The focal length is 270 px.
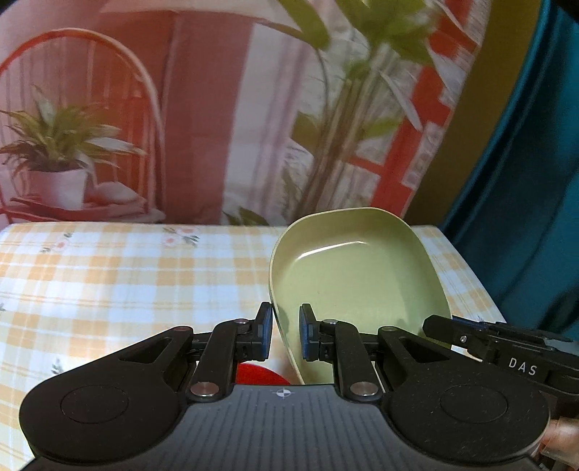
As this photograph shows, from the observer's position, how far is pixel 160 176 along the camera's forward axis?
42.0 centimetres

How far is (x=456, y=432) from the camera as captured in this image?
38 millimetres

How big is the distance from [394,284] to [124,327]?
11.13 inches

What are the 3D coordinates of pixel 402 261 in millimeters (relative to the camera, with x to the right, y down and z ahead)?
(97, 14, 209)

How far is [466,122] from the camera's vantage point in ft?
1.597

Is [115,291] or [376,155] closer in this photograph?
[115,291]

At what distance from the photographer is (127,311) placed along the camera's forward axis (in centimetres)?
27.5

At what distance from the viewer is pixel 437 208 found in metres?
0.667

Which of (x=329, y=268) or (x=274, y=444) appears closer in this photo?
(x=274, y=444)

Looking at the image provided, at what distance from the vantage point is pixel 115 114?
31.7 centimetres

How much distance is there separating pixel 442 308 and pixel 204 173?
40.0 centimetres

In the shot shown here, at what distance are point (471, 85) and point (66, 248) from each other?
828 mm

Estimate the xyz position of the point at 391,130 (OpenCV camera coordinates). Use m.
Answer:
(0.189, -0.202, 0.423)

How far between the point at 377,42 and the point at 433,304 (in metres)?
0.374

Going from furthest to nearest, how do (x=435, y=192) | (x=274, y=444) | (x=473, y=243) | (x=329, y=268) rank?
1. (x=435, y=192)
2. (x=473, y=243)
3. (x=329, y=268)
4. (x=274, y=444)

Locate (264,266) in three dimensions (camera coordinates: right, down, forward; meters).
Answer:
(-0.028, 0.030, 0.380)

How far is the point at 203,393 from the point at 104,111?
42.8 centimetres

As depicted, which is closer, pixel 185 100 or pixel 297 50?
pixel 297 50

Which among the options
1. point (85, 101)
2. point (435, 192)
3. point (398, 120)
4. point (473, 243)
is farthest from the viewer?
point (435, 192)

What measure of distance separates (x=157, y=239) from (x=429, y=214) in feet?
2.174

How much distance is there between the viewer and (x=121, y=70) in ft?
0.892

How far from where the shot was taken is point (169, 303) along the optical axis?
0.300 m

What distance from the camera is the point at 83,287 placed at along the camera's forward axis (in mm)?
276
